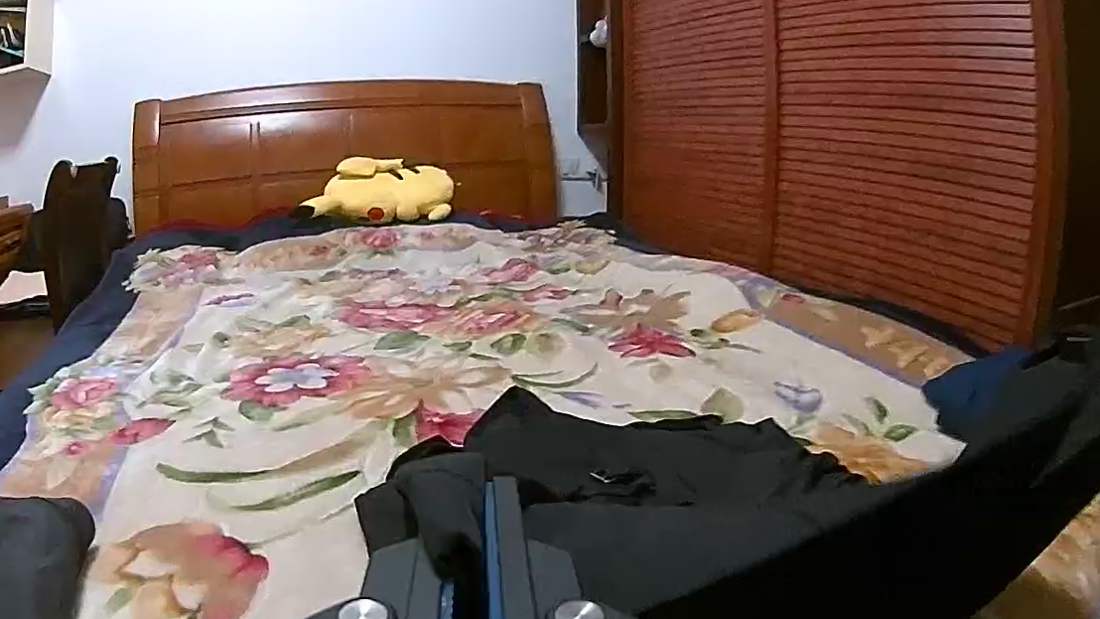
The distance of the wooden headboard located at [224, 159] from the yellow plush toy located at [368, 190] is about 1.7 feet.
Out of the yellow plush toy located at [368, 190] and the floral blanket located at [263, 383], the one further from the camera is the yellow plush toy.
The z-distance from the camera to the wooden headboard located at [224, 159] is 5.9 feet.
